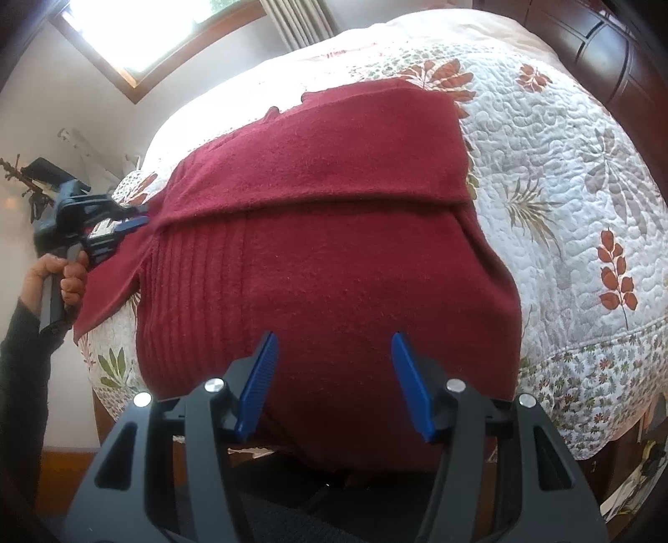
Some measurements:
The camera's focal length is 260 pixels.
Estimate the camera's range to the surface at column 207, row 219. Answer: around 259 millimeters
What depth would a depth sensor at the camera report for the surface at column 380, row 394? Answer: around 193 millimeters
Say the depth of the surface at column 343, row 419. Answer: around 202 millimeters
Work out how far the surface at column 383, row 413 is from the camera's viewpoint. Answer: around 194 millimeters
